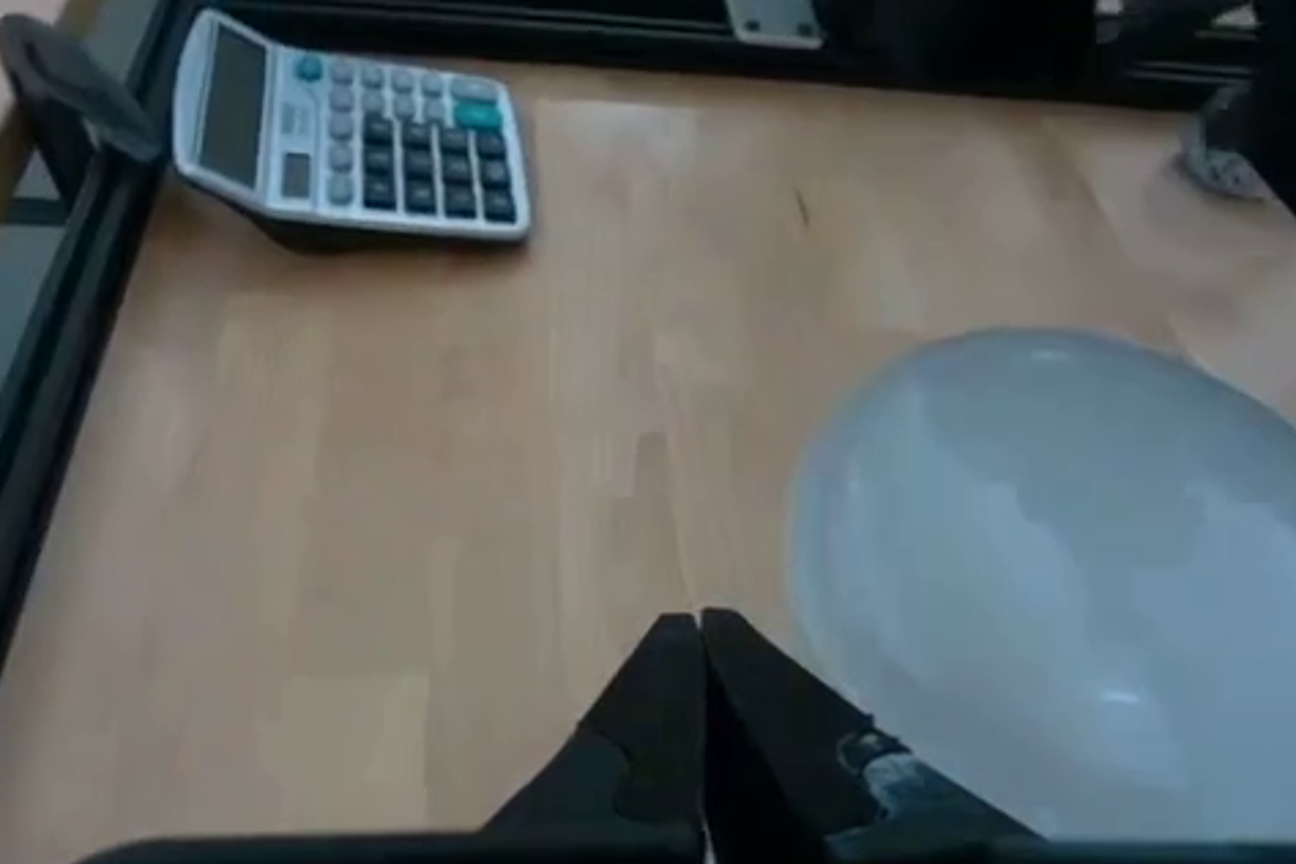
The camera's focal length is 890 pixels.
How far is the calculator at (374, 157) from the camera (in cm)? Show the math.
Real size ≈ 14.4 cm
Opposite edges: (173, 108), (529, 195)
Size in pixels = √((529 − 173)² + (195 − 108)²) = 366 px
Distance from the camera = focal length × real size ÷ size in pixels = 890 × 14.4 ÷ 366 = 35.0 cm
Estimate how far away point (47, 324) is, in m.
0.31
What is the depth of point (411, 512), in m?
0.31
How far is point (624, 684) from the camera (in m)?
0.08
